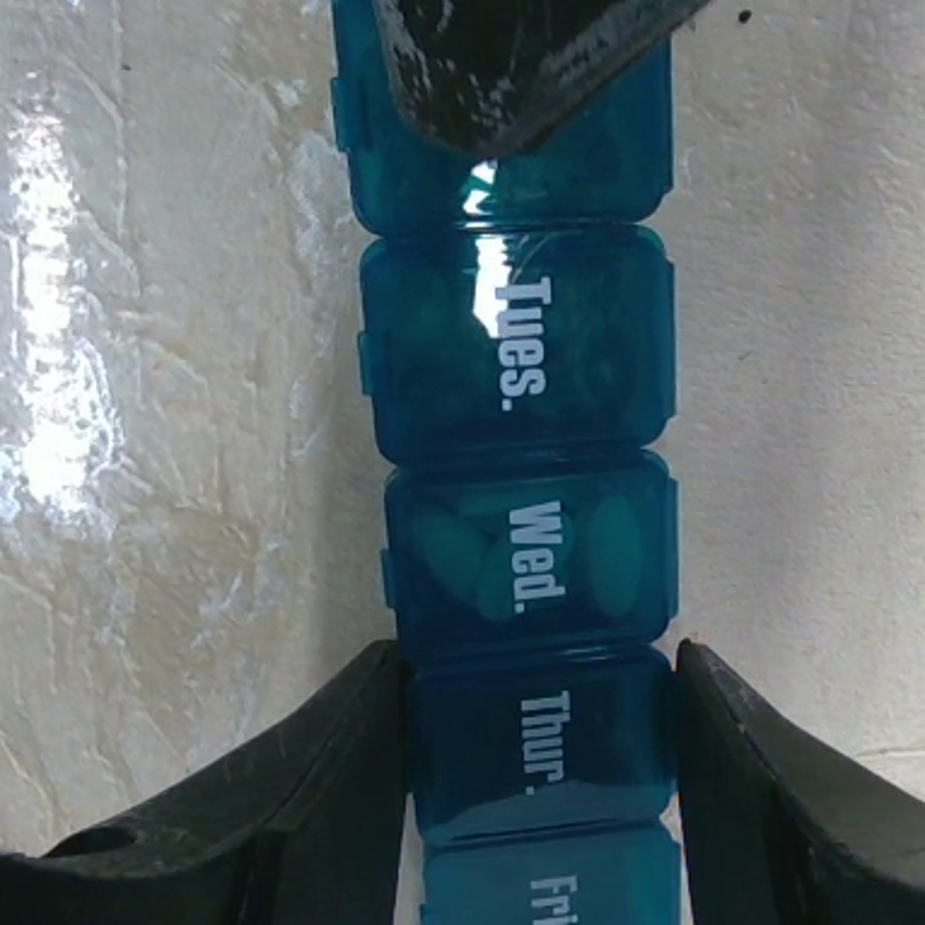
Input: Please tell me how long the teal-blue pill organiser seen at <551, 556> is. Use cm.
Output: I make the teal-blue pill organiser seen at <551, 556> about 4.0 centimetres.
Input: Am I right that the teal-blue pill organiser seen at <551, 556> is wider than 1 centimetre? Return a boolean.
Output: True
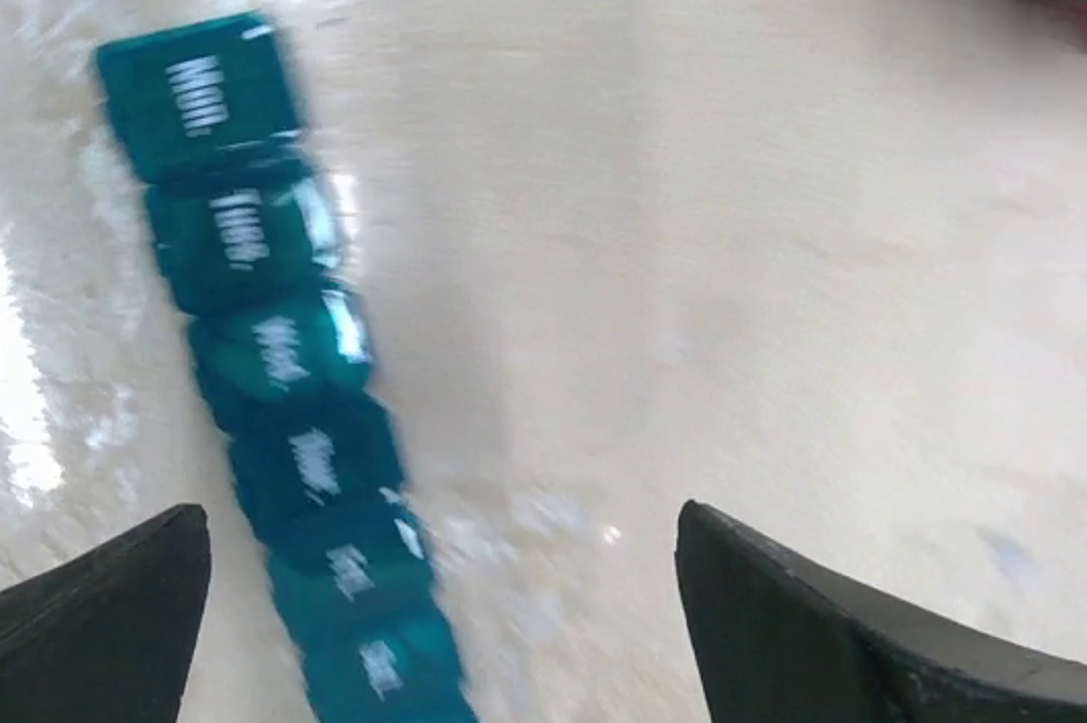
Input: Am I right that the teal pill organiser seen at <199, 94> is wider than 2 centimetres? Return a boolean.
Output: True
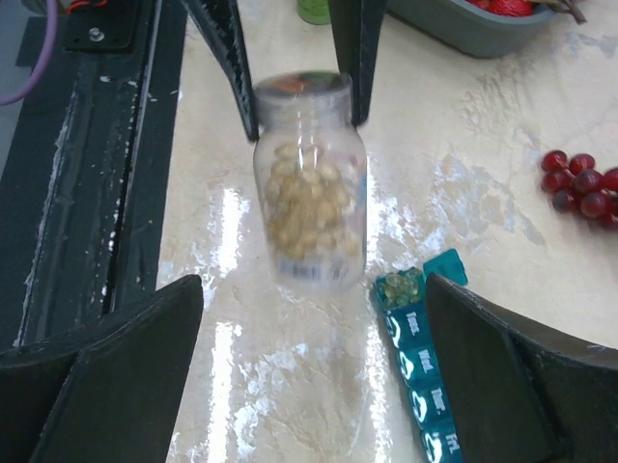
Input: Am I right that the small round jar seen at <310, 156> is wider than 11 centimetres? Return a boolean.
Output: False
